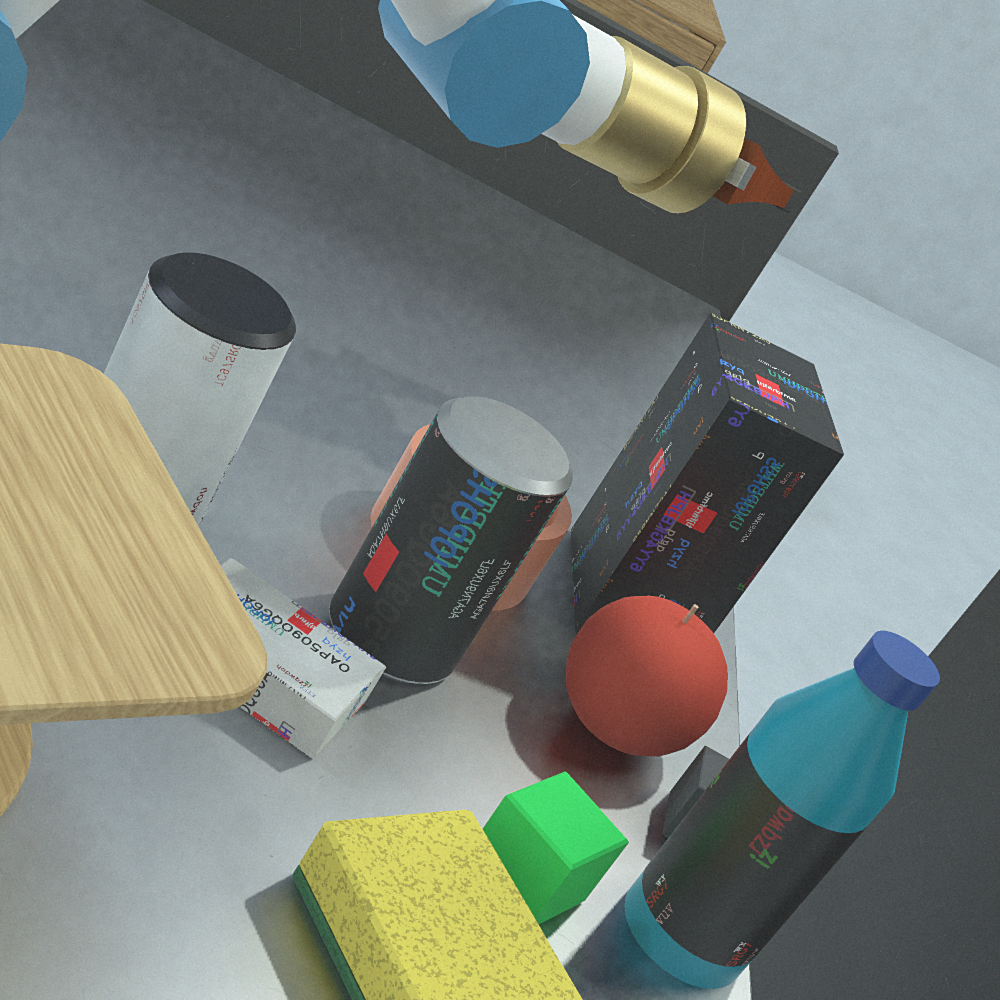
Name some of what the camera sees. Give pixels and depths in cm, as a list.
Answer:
- bottle (779, 816): 63.1 cm

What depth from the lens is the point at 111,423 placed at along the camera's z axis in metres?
0.603

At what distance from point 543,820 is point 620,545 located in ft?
0.721

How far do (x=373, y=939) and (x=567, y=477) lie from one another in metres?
0.224

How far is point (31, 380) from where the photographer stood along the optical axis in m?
0.600

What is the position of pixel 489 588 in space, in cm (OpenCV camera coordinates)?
(-0.5, 3.9, 71.6)

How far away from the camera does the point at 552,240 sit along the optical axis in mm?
1286

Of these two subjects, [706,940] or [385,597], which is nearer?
[706,940]

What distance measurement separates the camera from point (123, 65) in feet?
3.772

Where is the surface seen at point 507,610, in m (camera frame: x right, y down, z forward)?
(0.004, 0.056, 0.832)

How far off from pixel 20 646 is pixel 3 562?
0.038 m

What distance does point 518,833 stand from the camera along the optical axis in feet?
2.125

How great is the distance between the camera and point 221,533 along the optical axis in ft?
2.512

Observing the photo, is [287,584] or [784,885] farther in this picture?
[287,584]

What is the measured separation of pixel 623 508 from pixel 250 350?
25.9cm

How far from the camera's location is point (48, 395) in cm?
59.8

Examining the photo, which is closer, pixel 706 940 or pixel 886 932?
pixel 706 940

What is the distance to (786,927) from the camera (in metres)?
1.519
